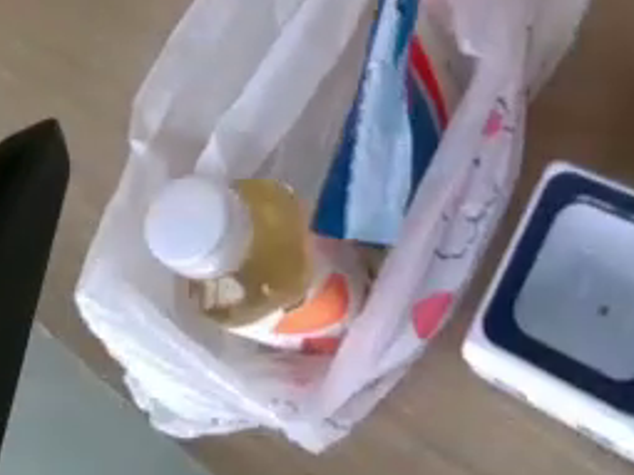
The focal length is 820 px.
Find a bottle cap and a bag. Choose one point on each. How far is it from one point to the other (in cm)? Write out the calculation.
Bottle cap: pixel (200, 217), depth ≈ 32.7 cm
Bag: pixel (249, 88), depth ≈ 49.3 cm
Difference in the image plane ≈ 7.2 cm
Depth difference = 49.3 − 32.7 = 16.6 cm
Distance = √(difference in the image plane² + depth difference²) = √(7.2² + 16.6²) = 18.1 cm
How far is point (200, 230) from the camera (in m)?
0.33
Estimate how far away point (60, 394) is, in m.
1.37
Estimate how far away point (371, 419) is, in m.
0.45
